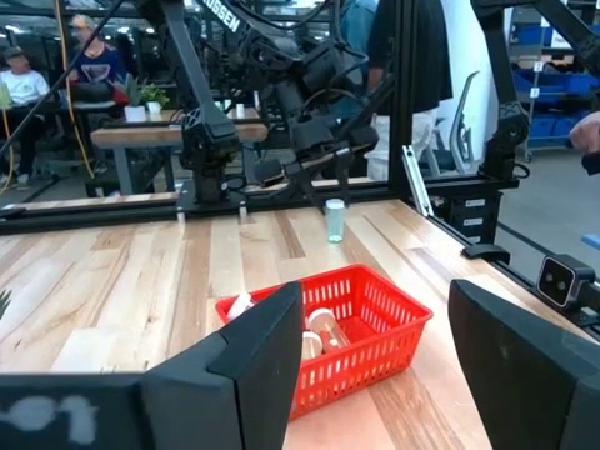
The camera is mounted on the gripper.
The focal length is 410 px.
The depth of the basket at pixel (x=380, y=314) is 39 centimeters.
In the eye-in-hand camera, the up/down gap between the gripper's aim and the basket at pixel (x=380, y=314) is 15 centimeters down.
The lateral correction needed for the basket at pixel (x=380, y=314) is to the right.
